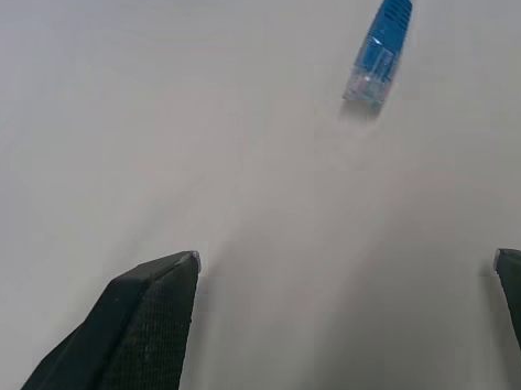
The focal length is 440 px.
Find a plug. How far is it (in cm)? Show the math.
Pixel: (378, 58)
Edges: (363, 42), (400, 54)
Size in pixels = √((400 − 363)² + (54 − 42)²) = 39 px
Real size ≈ 1.2 cm
Depth = focal length × real size / size in pixels = 440 × 1.2 / 39 = 13.5 cm
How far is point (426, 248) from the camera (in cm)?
11.8
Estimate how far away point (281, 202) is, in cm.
13.1
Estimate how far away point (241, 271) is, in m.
0.12
